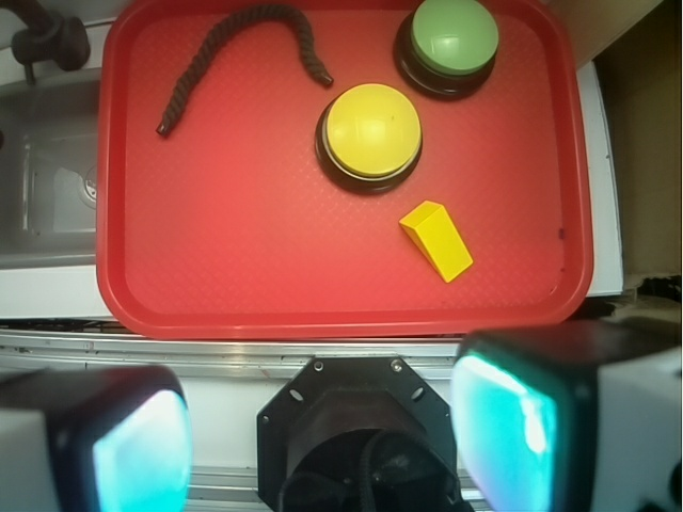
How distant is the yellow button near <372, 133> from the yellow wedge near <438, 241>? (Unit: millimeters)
roughly 97 millimeters

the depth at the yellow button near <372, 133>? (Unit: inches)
I'd say 10.2 inches.

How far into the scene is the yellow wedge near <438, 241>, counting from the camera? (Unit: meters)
0.278 meters or so.

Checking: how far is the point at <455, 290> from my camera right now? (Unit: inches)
Its depth is about 11.4 inches.

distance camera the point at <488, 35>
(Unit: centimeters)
About 26.5 centimeters from the camera.

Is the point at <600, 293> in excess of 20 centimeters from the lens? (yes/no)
Yes.

